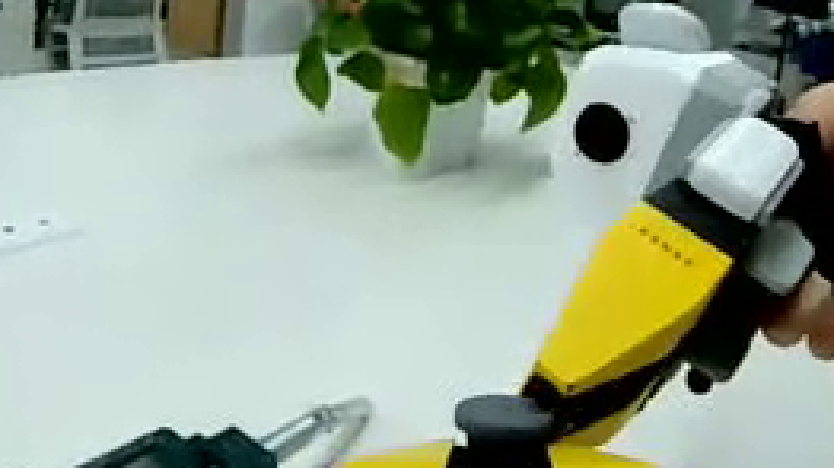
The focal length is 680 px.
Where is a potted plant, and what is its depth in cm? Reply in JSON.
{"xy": [456, 23], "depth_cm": 69.2}
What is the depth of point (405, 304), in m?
0.468
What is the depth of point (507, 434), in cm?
10.9
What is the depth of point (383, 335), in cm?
42.2
